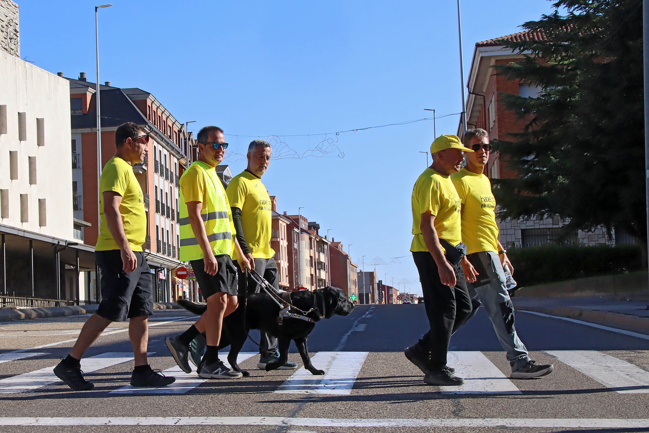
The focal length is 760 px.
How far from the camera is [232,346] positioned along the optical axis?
6.34 metres

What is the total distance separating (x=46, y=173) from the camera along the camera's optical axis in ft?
132

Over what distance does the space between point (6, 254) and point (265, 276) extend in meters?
36.2

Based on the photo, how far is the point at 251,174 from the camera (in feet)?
22.5

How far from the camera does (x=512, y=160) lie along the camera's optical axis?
1200 inches

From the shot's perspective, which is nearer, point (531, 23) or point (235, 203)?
point (235, 203)

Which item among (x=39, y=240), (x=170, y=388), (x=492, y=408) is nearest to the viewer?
(x=492, y=408)

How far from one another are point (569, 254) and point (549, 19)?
1093cm

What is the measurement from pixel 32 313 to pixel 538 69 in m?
20.2

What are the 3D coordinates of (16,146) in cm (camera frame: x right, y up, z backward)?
(-1511, 343, -3731)

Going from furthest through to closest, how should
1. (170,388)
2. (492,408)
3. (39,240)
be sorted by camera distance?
(39,240), (170,388), (492,408)

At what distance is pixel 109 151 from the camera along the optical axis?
57.9 meters

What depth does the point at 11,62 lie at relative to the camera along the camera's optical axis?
37.1 metres

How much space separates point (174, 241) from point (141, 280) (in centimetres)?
6336

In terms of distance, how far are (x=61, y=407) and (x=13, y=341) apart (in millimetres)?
6385

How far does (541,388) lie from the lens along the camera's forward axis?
5.51m

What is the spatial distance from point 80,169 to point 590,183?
1670 inches

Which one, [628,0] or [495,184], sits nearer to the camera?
[628,0]

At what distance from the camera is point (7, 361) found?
7.68 metres

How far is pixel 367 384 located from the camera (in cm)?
583

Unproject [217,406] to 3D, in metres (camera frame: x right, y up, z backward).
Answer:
(-0.68, -1.22, -4.86)

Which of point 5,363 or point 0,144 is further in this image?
point 0,144

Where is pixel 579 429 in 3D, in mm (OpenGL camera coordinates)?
(1368, -1140, -4074)
